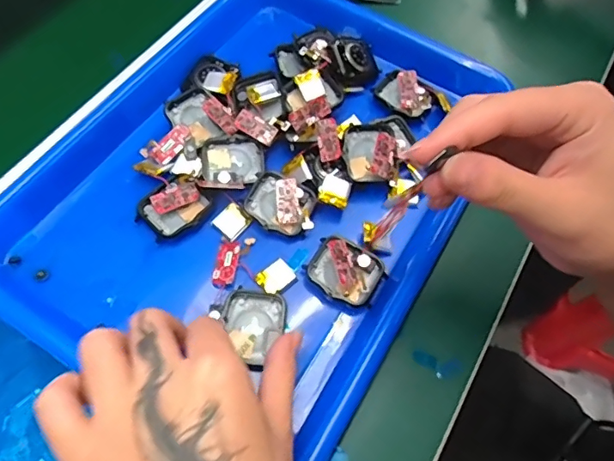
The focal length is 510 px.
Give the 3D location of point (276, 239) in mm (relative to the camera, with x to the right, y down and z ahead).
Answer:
(-20, 5, 341)

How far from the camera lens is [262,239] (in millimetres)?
339

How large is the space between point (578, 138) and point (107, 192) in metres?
0.290

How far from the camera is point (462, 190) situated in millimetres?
215

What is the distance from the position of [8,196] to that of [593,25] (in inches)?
20.26

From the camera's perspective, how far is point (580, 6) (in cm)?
45.9

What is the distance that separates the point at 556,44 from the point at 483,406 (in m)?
0.363

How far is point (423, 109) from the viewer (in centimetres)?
38.2

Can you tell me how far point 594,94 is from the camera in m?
0.214

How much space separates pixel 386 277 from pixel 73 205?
0.704 ft

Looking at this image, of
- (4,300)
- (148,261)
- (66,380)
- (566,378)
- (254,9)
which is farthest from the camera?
(566,378)

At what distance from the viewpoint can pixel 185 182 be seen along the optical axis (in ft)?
1.137

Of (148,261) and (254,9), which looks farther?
(254,9)

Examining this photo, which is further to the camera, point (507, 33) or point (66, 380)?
point (507, 33)

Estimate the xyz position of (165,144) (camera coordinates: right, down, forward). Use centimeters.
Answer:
(-9.9, -6.1, 35.7)

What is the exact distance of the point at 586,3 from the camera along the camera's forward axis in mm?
452

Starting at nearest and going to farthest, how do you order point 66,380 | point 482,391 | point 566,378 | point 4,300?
1. point 66,380
2. point 4,300
3. point 482,391
4. point 566,378

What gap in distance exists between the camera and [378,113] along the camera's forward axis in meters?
0.390

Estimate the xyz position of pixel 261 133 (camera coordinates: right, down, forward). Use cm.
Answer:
(-3.2, -6.8, 35.5)

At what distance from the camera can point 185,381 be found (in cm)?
22.1

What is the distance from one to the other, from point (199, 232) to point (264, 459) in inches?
6.19

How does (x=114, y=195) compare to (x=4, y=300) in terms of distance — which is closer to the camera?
(x=4, y=300)

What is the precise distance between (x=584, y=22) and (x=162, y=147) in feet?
1.348
